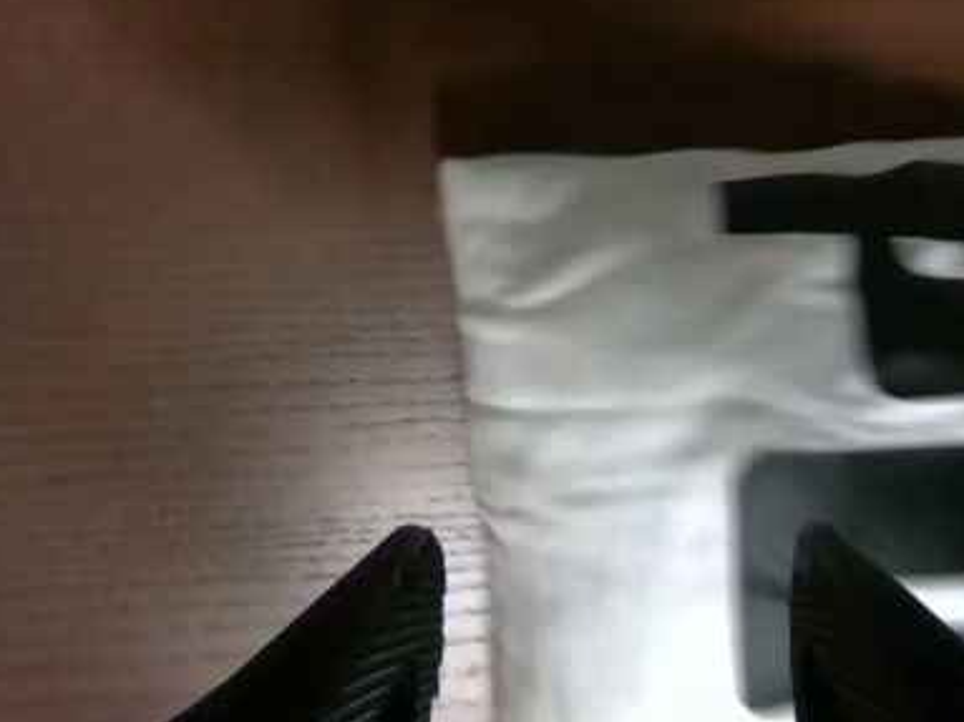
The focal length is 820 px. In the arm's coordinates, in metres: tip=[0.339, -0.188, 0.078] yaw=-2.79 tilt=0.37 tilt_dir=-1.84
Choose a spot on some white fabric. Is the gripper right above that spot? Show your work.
White fabric: at (660, 345)
Where the gripper would land: (523, 410)
Error right in the picture ≈ 0.025 m
Error up in the picture ≈ 0.012 m
Picture right, in the arm's axes = (cos(yaw), sin(yaw)) = (cos(-2.79), sin(-2.79)) = (-0.939, -0.344)
Picture up, in the arm's axes = (-sin(yaw), cos(yaw)) = (0.344, -0.939)
Move = error right · picture right + error up · picture up = 0.025 · (-0.939, -0.344) + 0.012 · (0.344, -0.939) = (-0.019, -0.020) m
New position = tip + move = (0.339, -0.188) + (-0.019, -0.020) = (0.320, -0.208) m
Length of the move = √((-0.019)² + (-0.020)²) = 0.028 m
Lined up (within 0.02 m)? 0.028 ≥ 0.02, so no
